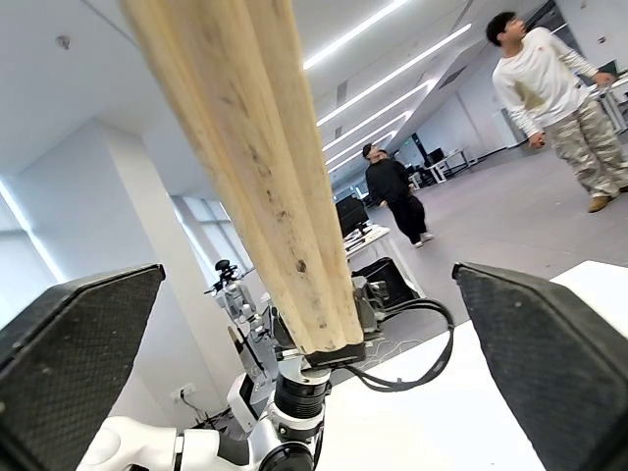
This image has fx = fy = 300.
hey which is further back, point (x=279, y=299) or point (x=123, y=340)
Point (x=279, y=299)

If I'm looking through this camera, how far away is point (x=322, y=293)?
14.0 cm

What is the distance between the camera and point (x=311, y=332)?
15.6 cm

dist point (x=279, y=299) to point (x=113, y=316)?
7.7 cm

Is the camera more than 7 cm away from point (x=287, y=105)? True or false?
True

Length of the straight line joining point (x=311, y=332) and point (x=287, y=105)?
10.7 cm

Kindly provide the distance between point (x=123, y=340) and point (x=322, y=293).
8.3 cm

